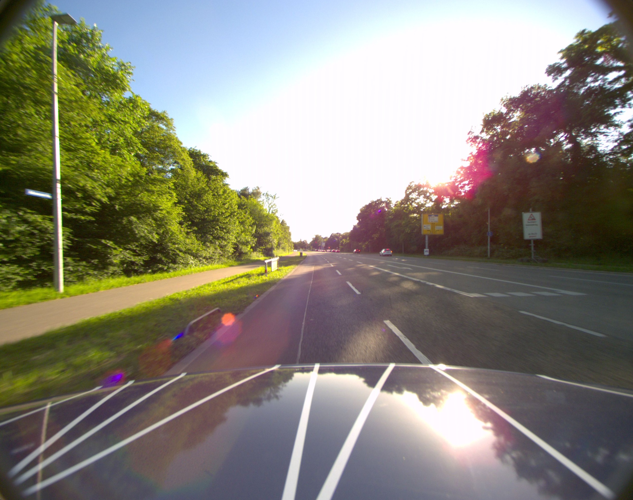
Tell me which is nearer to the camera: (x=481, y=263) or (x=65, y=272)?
(x=65, y=272)

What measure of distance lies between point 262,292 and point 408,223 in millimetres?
46573

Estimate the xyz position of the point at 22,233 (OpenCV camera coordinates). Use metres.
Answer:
(-9.04, -0.58, 6.81)

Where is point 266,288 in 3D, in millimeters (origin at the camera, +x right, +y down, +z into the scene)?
(-2205, 1551, 9478)

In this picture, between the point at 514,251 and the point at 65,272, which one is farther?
the point at 514,251

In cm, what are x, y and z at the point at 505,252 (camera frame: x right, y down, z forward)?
(2029, -2, 2399)

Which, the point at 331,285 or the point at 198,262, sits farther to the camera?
the point at 198,262

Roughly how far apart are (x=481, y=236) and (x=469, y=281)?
24.7 m

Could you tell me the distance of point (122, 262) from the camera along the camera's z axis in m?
10.1

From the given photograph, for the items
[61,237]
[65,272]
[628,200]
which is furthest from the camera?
[628,200]

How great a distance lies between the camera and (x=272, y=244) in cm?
4208

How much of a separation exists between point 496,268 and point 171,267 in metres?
21.7

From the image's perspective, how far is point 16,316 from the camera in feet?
18.0

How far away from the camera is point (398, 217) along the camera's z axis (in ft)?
178

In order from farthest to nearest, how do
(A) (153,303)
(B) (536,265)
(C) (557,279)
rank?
(B) (536,265)
(C) (557,279)
(A) (153,303)

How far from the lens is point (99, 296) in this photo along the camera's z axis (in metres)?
7.75

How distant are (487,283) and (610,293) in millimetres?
3333

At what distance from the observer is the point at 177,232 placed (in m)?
13.1

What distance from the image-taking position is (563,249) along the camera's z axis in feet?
61.9

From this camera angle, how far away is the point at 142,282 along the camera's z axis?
32.7 ft

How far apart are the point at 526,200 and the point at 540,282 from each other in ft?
55.6

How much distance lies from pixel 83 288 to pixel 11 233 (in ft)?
9.95

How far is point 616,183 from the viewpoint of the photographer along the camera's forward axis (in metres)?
17.0
